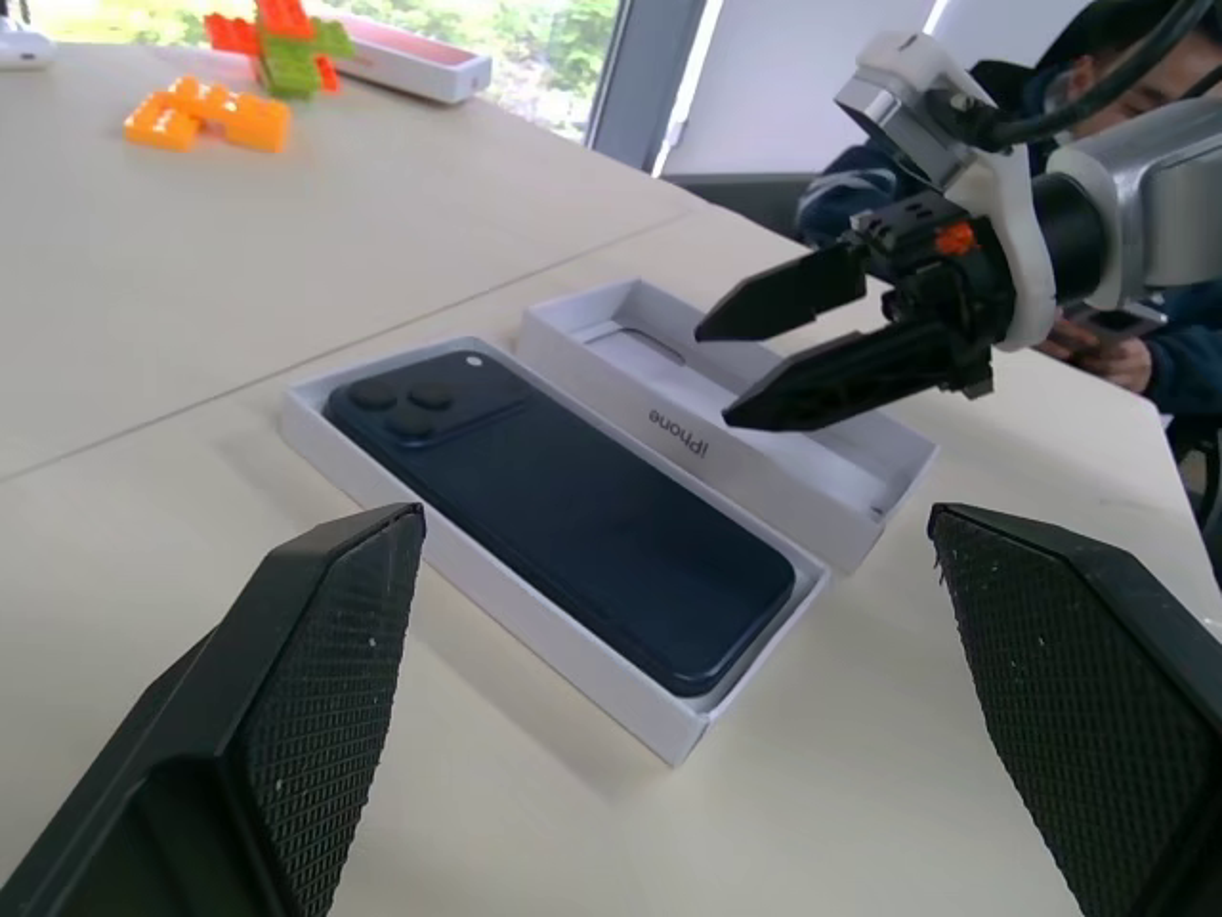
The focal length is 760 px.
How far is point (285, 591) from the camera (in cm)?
7.1
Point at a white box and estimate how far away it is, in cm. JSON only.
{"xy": [631, 335], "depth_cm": 40.5}
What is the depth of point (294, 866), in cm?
6.5
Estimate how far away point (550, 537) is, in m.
0.235
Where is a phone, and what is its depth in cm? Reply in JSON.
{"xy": [655, 572], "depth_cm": 23.7}
